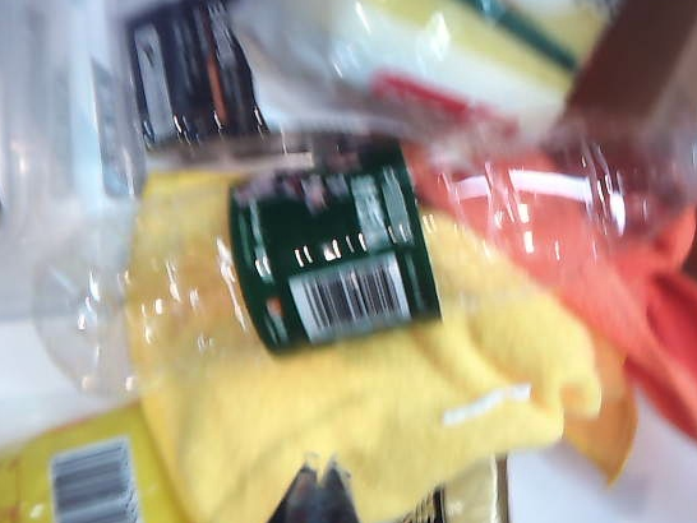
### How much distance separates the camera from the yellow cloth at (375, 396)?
Somewhere near 0.207 m.

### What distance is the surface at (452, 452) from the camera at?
The surface at (452, 452) sits about 0.202 m away.

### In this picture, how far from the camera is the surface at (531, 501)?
I'd say 0.292 m.

